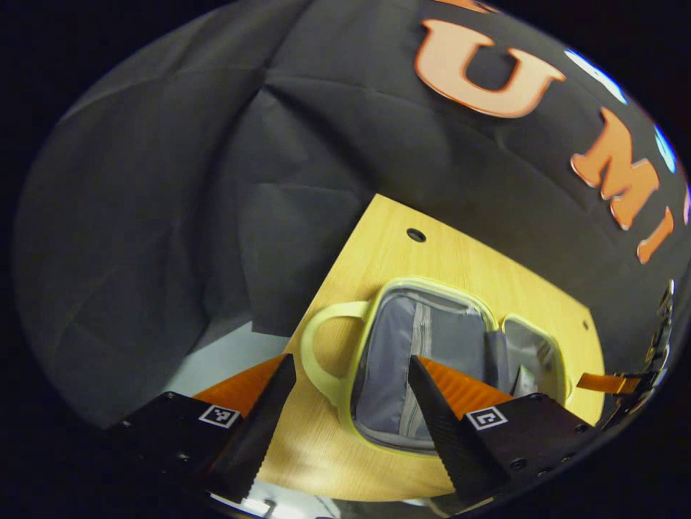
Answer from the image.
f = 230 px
[INFO] depth at the surface at 501,171: 42.2 cm
[INFO] the surface at 501,171 distance from the surface at 351,422: 61.6 cm
[INFO] the surface at 305,393 vs the surface at 381,168 nearer camera: The surface at 305,393
